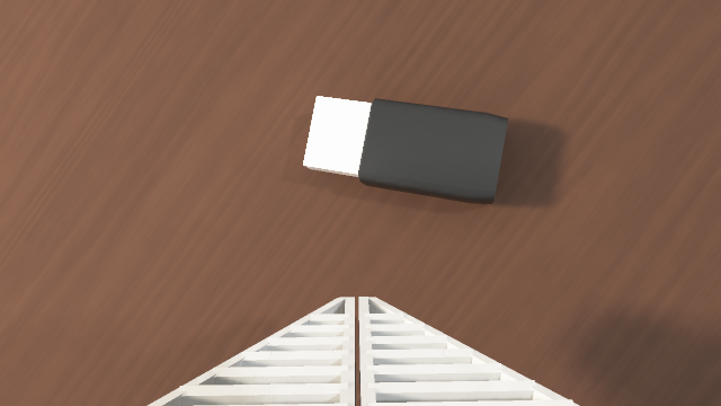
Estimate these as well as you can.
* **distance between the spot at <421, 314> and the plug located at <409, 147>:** 0.051 meters
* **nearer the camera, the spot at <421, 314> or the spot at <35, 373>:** The spot at <421, 314>
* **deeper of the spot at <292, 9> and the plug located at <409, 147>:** The spot at <292, 9>
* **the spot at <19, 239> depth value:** 0.190 meters
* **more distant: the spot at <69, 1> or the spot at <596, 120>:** The spot at <69, 1>
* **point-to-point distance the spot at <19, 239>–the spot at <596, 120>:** 0.204 meters
